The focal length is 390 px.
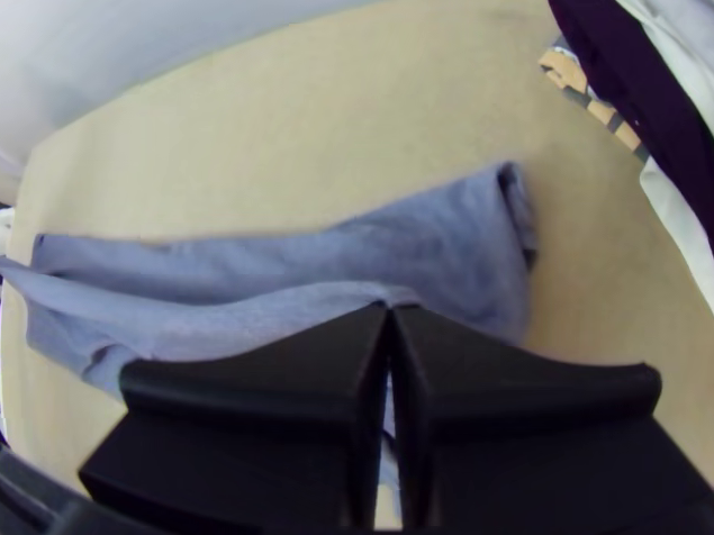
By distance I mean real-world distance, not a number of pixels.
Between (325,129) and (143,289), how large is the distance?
205mm

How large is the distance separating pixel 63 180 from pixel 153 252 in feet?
1.089

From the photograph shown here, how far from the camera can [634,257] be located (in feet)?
0.564

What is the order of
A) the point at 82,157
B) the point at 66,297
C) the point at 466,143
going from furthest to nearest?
1. the point at 82,157
2. the point at 66,297
3. the point at 466,143

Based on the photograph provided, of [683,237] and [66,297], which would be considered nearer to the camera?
[683,237]

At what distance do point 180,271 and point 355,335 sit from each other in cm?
24.9

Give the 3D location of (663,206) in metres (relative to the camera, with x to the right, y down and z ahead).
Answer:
(0.169, -0.027, 0.162)

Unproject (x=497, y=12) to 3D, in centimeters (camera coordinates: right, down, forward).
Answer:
(10.1, -18.4, 22.3)

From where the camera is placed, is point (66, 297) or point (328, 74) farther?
point (66, 297)

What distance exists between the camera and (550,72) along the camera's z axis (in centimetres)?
20.0

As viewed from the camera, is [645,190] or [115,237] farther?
[115,237]

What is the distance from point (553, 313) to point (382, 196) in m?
0.124

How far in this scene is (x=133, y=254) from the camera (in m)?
0.311

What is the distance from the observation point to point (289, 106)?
28.3 centimetres

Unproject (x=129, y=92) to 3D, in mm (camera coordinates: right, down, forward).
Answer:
(-307, -214, 406)

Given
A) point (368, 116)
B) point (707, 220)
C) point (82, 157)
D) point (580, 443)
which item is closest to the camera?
point (580, 443)

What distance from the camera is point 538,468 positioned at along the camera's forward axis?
0.116ft

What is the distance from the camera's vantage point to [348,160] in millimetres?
252

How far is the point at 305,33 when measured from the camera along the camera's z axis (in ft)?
0.960

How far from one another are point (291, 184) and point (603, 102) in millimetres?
214

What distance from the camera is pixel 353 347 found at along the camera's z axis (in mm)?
67

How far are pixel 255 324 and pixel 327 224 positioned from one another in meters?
0.080

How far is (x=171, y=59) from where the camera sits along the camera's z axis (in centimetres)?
45.5
